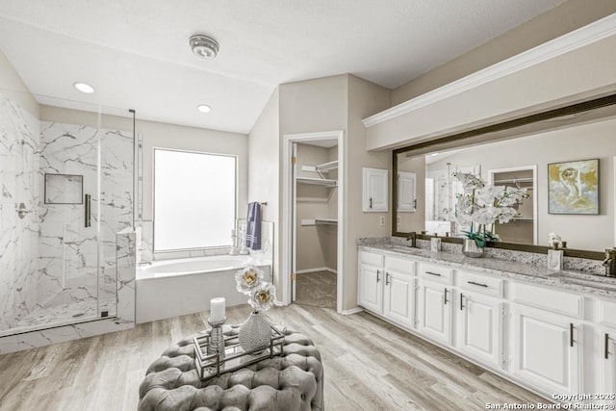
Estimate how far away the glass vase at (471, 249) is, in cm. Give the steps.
Opposite edges: (462, 249), (483, 249)
Actual size ≈ 19.2 cm
Size in pixels = 483 - 462 = 21 px
Focal length ≈ 260 px
Depth = focal length * actual size / size in pixels = 260 * 19.2 / 21 = 237.7 cm
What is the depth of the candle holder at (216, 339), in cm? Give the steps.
Opposite edges: (223, 319), (221, 356)
Actual size ≈ 20.2 cm
Size in pixels = sqrt((223 - 221)^2 + (356 - 319)^2) = 37 px
Depth = focal length * actual size / size in pixels = 260 * 20.2 / 37 = 141.9 cm
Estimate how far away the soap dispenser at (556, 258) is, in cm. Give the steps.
Opposite edges: (556, 241), (554, 271)
Actual size ≈ 22.1 cm
Size in pixels = sqrt((556 - 554)^2 + (271 - 241)^2) = 30 px
Depth = focal length * actual size / size in pixels = 260 * 22.1 / 30 = 191.5 cm
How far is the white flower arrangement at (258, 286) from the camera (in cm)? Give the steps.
Opposite edges: (239, 270), (271, 308)
Actual size ≈ 29.3 cm
Size in pixels = sqrt((271 - 239)^2 + (308 - 270)^2) = 50 px
Depth = focal length * actual size / size in pixels = 260 * 29.3 / 50 = 152.4 cm
